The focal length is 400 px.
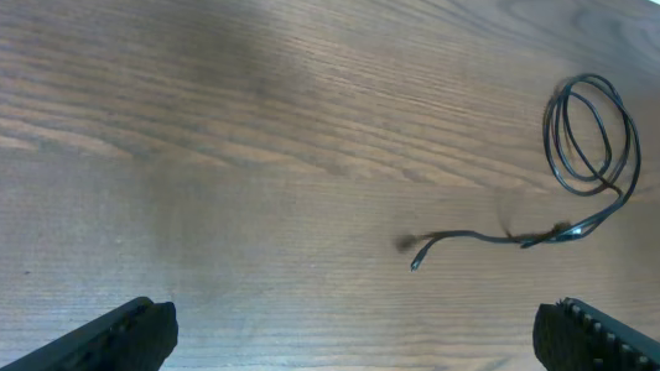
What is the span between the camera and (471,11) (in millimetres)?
476

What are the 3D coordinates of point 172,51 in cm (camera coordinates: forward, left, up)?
(34.6, 13.2, 11.4)

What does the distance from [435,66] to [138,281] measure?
14.08 inches

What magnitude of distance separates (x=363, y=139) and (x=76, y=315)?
27.1 centimetres

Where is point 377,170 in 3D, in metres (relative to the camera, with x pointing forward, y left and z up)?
(0.394, -0.047, 0.015)

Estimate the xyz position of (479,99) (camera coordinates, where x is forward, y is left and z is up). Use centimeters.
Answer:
(45.7, -17.5, 10.1)

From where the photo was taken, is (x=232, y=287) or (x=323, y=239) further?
(x=323, y=239)

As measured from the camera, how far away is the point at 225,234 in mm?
336

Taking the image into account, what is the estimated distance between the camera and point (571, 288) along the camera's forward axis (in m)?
0.46

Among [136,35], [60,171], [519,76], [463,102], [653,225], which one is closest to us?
[60,171]

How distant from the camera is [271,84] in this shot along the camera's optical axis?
0.37 metres

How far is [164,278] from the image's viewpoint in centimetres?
31.4

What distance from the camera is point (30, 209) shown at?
29.4 centimetres

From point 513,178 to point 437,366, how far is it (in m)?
0.23

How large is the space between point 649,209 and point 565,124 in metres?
0.19

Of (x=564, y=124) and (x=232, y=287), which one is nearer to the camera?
(x=232, y=287)

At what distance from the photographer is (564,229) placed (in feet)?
1.54

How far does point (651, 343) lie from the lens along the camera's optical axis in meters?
0.07

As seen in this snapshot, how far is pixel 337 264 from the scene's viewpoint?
0.36 m

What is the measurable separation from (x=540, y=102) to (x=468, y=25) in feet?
0.44

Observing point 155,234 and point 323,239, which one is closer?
point 155,234

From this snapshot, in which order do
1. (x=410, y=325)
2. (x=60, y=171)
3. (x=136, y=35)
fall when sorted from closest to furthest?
(x=60, y=171) < (x=136, y=35) < (x=410, y=325)

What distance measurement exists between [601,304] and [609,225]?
4.10 inches
